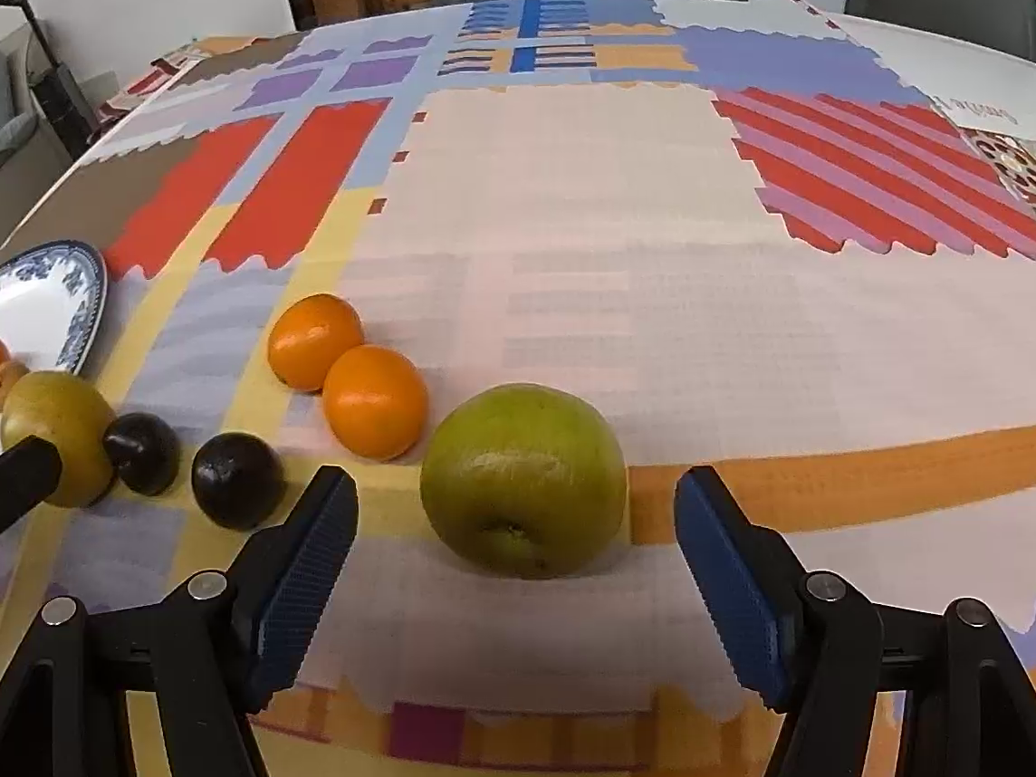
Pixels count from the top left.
Question: Estimate the distance from the camera to the green fruit @ (524, 481).
(A) 4.4 inches
(B) 2.0 inches
Answer: (A) 4.4 inches

Question: Does the green fruit @ (524, 481) fit in 0.82 inches of space side to side?
(A) No
(B) Yes
Answer: (A) No

Question: What distance separates the green fruit @ (524, 481) from the plate @ (42, 301)?
(A) 12.1 inches
(B) 28.6 inches
(C) 18.6 inches
Answer: (A) 12.1 inches

Question: please estimate depth for the plate @ (42, 301)
(A) 9.3 inches
(B) 17.8 inches
Answer: (A) 9.3 inches

